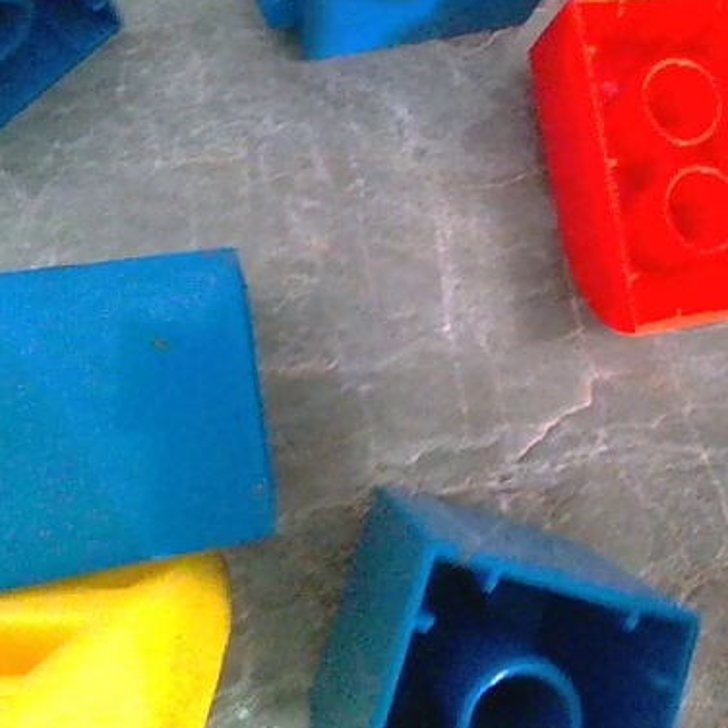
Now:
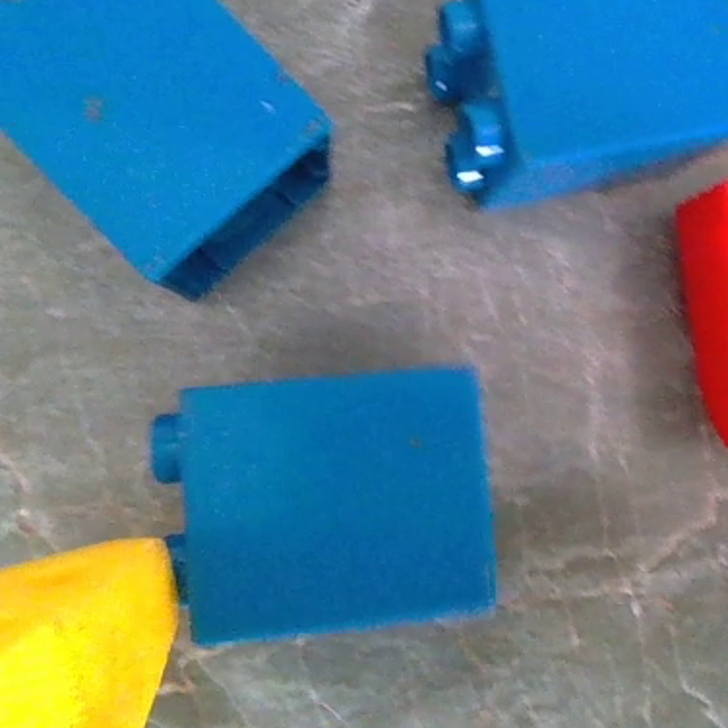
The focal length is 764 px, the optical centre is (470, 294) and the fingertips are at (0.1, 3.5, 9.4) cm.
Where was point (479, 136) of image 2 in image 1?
out of view
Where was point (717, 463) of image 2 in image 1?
[592, 340]
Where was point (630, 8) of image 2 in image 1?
out of view
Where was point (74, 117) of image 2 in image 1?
out of view
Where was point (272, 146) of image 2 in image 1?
out of view
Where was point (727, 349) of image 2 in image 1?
[583, 194]
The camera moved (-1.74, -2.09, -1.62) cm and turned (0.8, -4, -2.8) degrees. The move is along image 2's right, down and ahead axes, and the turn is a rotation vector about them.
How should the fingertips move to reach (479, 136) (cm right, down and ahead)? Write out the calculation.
Match in image 1: out of view, so can't triangulate
Estimated depth ~ 10.9 cm
Right of the camera = (x - centre x) * depth / focal length = (479 - 470) * 10.9 / 764 = 0.1 cm
Down from the camera = (y - centre y) * depth / focal length = (136 - 294) * 10.9 / 764 = -2.3 cm
Offset = (right, down, depth) - fingertips = (0.1, -2.3, 10.9) - (0.1, 3.5, 9.4) = (0.0, -5.8, 1.5) cm
Would the fingertips close on that exact spot? no
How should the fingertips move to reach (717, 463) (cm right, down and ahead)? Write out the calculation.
Match in image 1: (592, 340)
Lens distortion: small
With the camera's turn undone = (592, 340) rotated by (-0.8, 4, 2.8) degrees = (645, 359)
Parallax in y = 359 - 463 = -104 px
Pixels from centre = 359 - 294 = 65 px
Depth = (focal length * move down - pixels from centre * move ahead) / parallax = (764 * (-2.09) - 65 * (-1.62)) / (-104) = (-1596.76 - (-105.3)) / (-104) = -1491.46 / (-104) = 14.3 cm
Right of the camera = (x - centre x) * depth / focal length = (717 - 470) * 14.3 / 764 = 4.6 cm
Down from the camera = (y - centre y) * depth / focal length = (463 - 294) * 14.3 / 764 = 3.2 cm
Offset = (right, down, depth) - fingertips = (4.6, 3.2, 14.3) - (0.1, 3.5, 9.4) = (4.5, -0.3, 4.9) cm
Would the fingertips close on that exact spot? no
